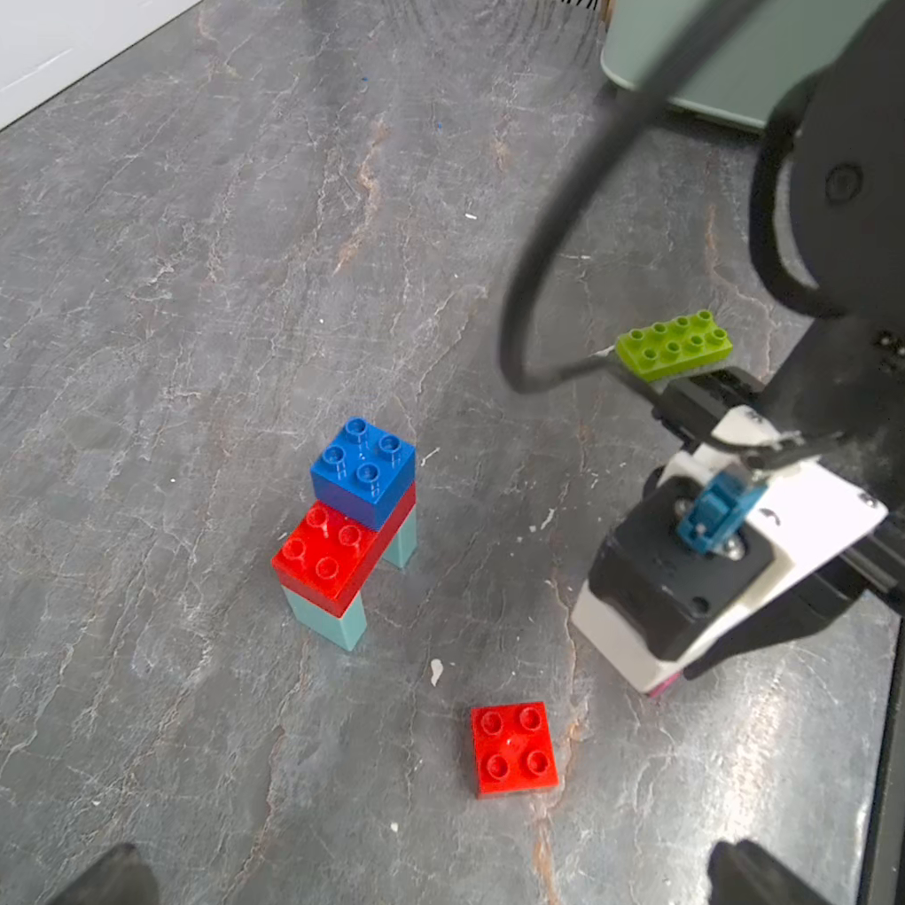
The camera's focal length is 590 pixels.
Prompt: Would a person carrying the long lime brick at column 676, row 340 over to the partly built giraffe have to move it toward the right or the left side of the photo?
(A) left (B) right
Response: A

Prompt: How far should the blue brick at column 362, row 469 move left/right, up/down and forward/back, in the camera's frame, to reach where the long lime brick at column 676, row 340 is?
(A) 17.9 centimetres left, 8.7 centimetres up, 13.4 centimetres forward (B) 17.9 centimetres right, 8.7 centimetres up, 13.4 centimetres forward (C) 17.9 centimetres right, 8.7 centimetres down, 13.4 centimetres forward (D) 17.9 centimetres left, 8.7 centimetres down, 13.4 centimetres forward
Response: B

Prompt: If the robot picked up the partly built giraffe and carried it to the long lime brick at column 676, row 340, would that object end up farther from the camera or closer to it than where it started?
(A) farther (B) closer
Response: A

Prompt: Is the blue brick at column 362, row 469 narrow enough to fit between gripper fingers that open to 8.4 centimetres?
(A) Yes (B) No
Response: A

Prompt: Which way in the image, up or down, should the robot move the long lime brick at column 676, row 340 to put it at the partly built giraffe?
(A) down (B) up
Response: A

